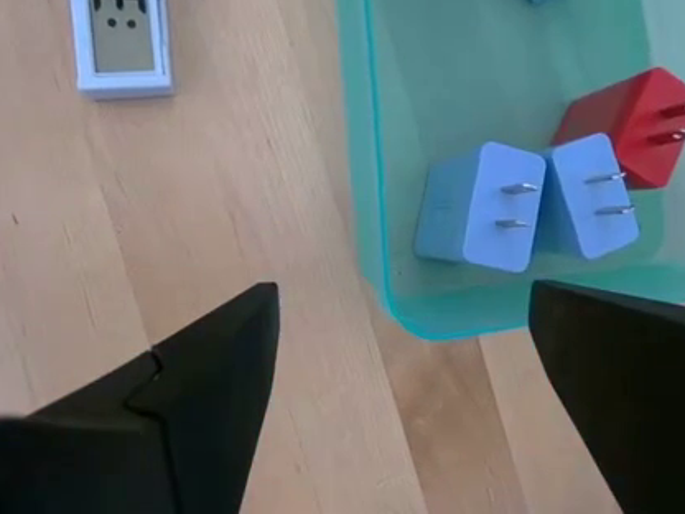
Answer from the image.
1. Reading the photo row by row from the top, which of the light blue plug block at [483, 198] or the red plug block at [644, 111] would you reach first?
A. the red plug block B. the light blue plug block
A
2. Approaching the light blue plug block at [483, 198] to sweep it apart from the red plug block at [644, 111]: come at it from the right or left, in camera terms?
A. left B. right
B
3. On a round trip from its current spot to the red plug block at [644, 111] and back, does the gripper's return leg head left in the camera view?
A. yes B. no
A
4. Turn this picture through a full turn: is the light blue plug block at [483, 198] then on the left or right of it?
A. right B. left
A
